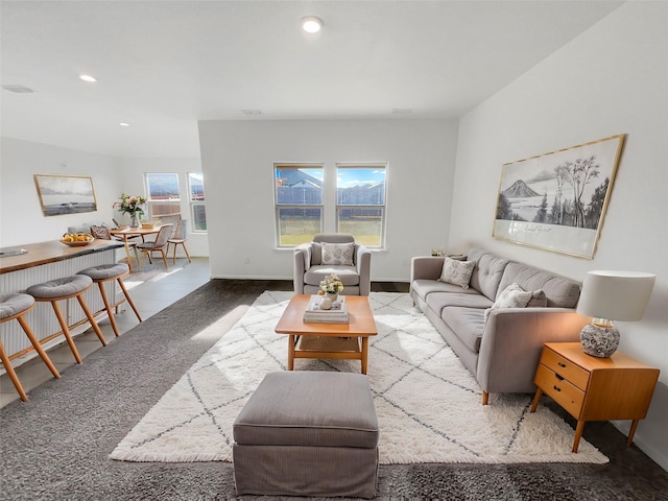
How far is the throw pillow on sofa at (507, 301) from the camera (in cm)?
214.1
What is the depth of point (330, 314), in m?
2.363
